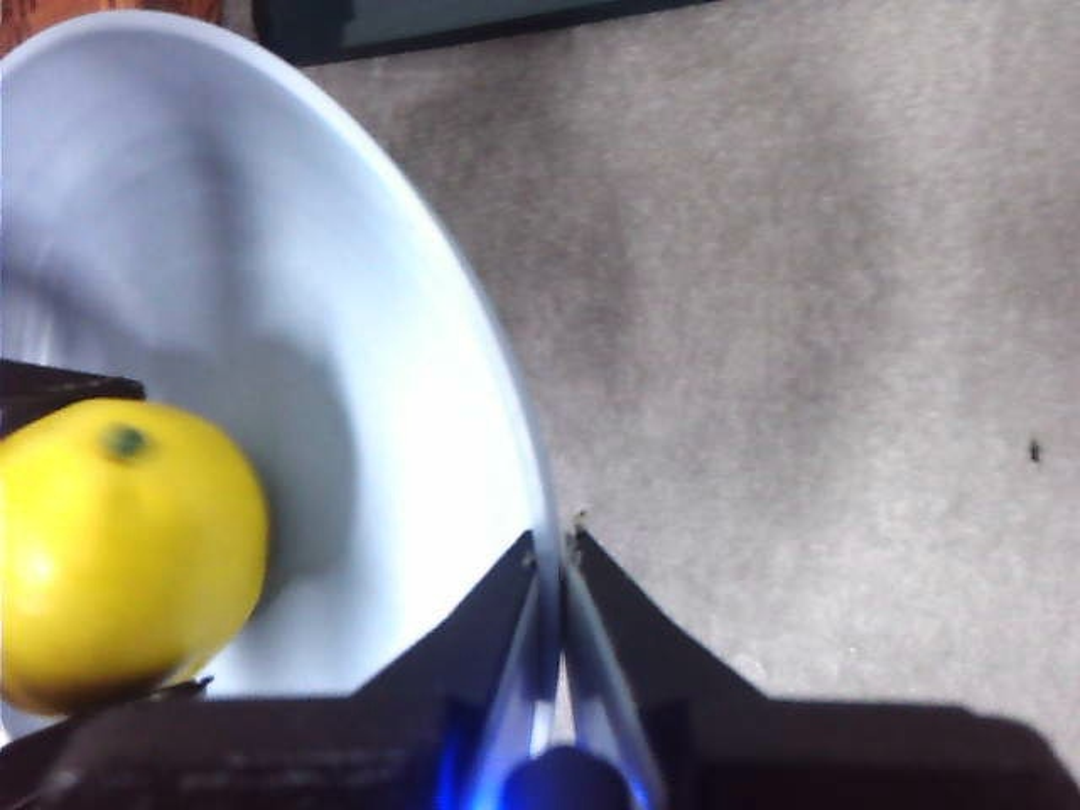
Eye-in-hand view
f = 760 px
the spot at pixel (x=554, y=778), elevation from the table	0.16 metres
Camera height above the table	0.22 metres
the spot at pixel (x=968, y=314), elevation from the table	0.00 metres
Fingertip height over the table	0.11 metres
